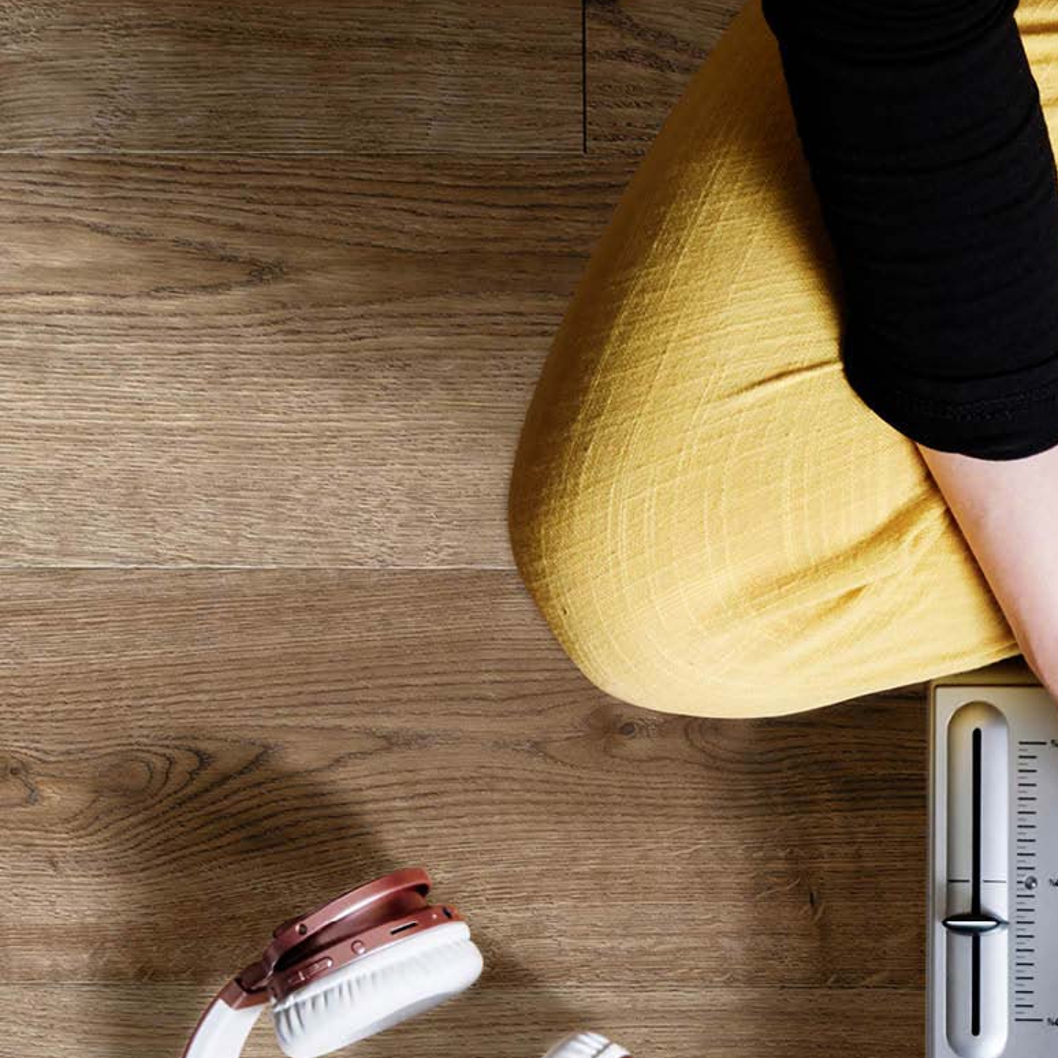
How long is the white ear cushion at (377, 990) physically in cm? That's around 7.9 cm.
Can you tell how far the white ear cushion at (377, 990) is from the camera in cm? The camera is 84.5 cm from the white ear cushion at (377, 990).
